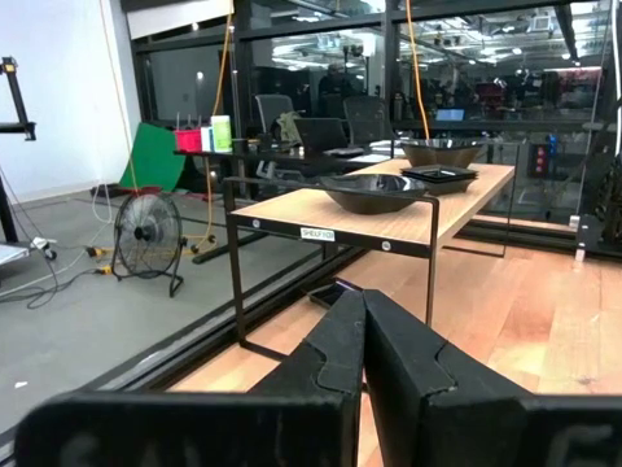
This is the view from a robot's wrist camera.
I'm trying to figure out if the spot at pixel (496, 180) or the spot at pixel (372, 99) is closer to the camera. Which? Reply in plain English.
Between the spot at pixel (372, 99) and the spot at pixel (496, 180), the nearer to the camera turns out to be the spot at pixel (496, 180).
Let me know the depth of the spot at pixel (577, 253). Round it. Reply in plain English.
The estimated depth of the spot at pixel (577, 253) from the camera is 0.6 meters.
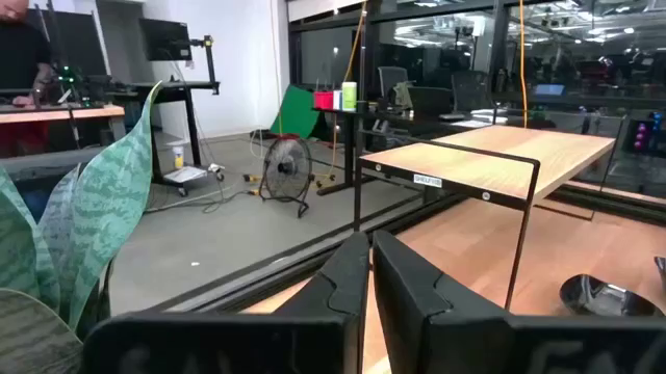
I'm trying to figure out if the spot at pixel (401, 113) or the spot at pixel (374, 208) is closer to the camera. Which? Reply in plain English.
Between the spot at pixel (374, 208) and the spot at pixel (401, 113), the nearer to the camera turns out to be the spot at pixel (401, 113).
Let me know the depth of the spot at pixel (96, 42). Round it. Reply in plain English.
The estimated depth of the spot at pixel (96, 42) from the camera is 2.6 meters.
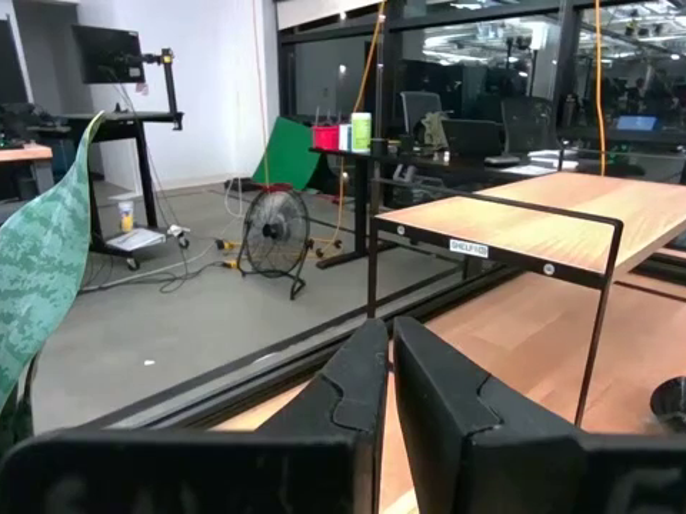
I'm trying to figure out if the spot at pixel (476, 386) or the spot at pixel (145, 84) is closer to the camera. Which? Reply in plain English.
Between the spot at pixel (145, 84) and the spot at pixel (476, 386), the nearer to the camera turns out to be the spot at pixel (476, 386).
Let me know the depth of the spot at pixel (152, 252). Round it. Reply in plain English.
The estimated depth of the spot at pixel (152, 252) from the camera is 3.7 meters.
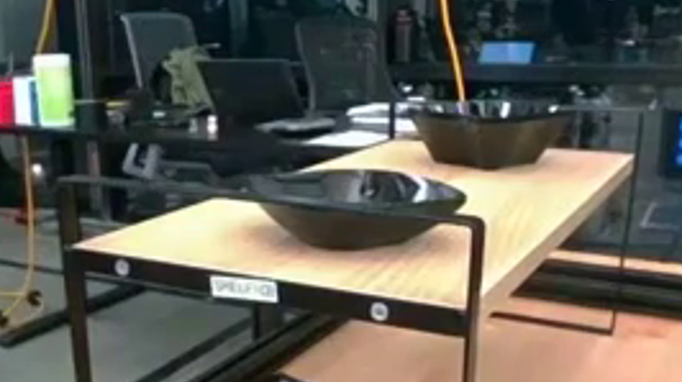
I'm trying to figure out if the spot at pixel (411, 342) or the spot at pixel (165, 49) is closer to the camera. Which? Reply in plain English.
Between the spot at pixel (165, 49) and the spot at pixel (411, 342), the nearer to the camera turns out to be the spot at pixel (411, 342).
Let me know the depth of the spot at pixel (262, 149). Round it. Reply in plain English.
The estimated depth of the spot at pixel (262, 149) from the camera is 2.5 meters.
